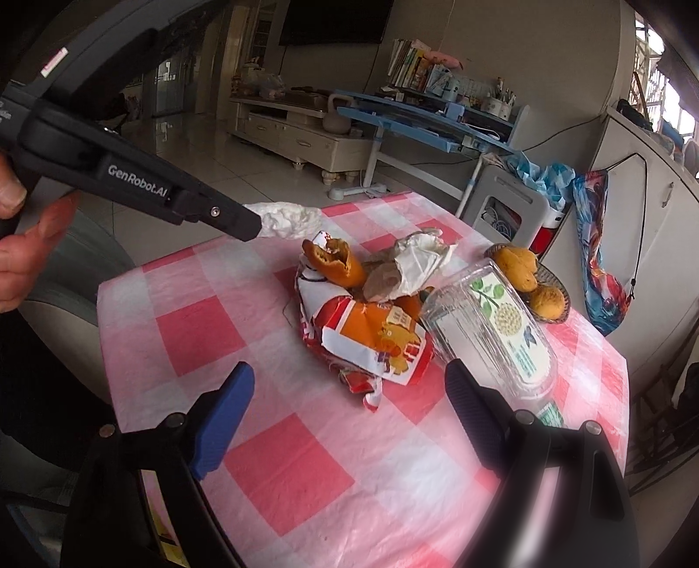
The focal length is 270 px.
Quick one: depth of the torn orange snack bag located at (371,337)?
176 millimeters.
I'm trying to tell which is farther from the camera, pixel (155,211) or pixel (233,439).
Pixel (233,439).
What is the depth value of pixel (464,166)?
1190 millimeters.
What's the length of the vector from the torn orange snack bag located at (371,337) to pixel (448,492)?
117 millimeters.
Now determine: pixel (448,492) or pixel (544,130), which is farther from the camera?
Pixel (544,130).
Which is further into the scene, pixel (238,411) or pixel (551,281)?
Pixel (551,281).
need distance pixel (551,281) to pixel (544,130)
1110 millimeters.
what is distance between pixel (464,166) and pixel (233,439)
1456 millimeters.
